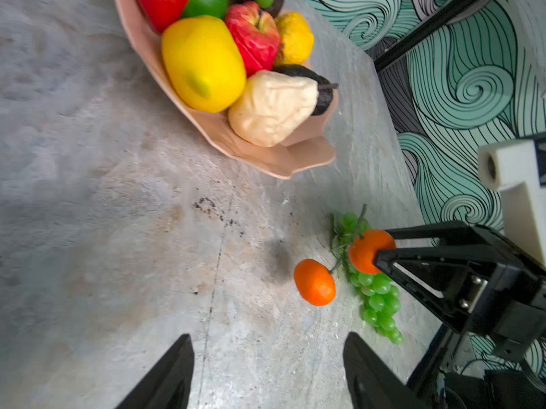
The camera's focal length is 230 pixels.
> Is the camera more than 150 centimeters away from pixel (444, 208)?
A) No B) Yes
A
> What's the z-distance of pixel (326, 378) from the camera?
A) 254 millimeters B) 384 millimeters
A
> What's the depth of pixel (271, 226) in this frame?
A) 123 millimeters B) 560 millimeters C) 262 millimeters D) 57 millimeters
C
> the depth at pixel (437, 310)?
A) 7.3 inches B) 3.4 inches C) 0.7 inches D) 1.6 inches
A
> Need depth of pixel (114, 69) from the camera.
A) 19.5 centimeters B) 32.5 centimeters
A
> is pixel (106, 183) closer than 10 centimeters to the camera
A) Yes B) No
B
